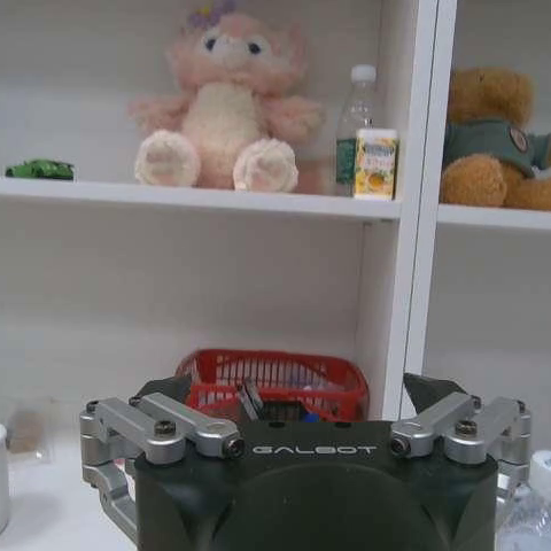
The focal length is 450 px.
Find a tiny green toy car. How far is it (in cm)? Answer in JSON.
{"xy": [40, 169], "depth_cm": 48.6}
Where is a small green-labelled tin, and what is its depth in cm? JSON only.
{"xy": [377, 164], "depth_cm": 49.0}
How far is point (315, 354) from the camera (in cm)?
72.3
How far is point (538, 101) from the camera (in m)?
0.680
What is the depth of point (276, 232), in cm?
71.0
